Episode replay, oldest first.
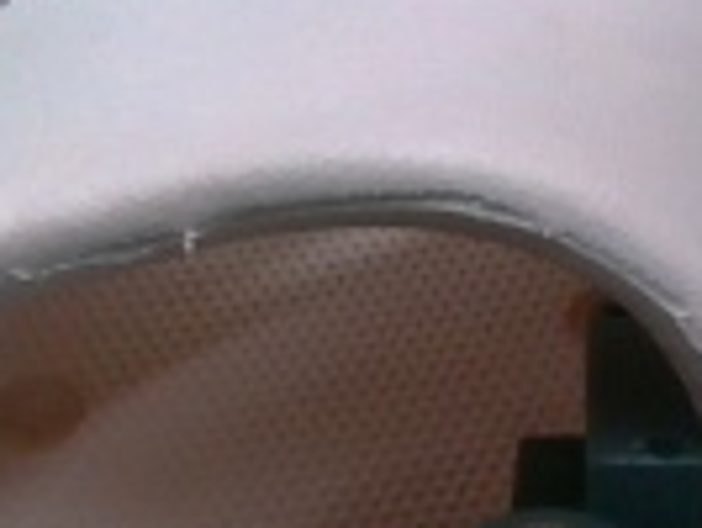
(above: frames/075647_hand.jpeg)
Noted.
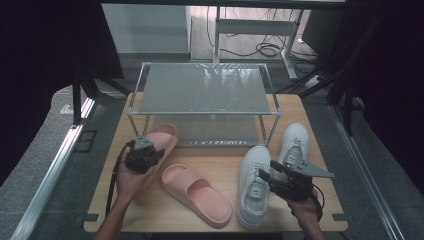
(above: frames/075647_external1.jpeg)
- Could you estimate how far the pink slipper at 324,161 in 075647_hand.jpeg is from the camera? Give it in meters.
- 0.089 m.
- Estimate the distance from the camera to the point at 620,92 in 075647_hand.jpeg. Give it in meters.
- 0.100 m.
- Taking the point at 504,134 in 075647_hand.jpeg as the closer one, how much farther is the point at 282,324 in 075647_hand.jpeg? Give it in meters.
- 0.068 m.
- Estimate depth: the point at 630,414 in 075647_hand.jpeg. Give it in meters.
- 0.087 m.
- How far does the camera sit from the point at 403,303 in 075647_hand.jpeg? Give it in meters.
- 0.157 m.
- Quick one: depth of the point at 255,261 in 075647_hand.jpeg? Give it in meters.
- 0.158 m.
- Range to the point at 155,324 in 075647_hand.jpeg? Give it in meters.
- 0.156 m.
